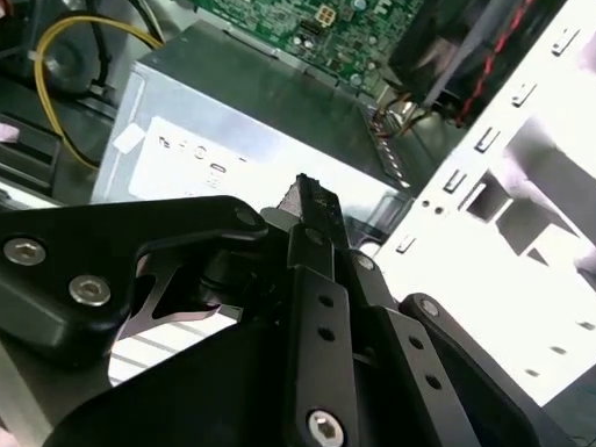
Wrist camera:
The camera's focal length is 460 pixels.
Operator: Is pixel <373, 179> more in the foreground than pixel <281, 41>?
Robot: Yes.
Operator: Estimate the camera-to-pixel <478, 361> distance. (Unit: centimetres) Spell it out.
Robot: Eleven centimetres.
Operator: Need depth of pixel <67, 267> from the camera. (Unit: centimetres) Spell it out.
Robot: Eight centimetres.
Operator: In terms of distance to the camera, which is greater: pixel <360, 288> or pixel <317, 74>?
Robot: Pixel <317, 74>.
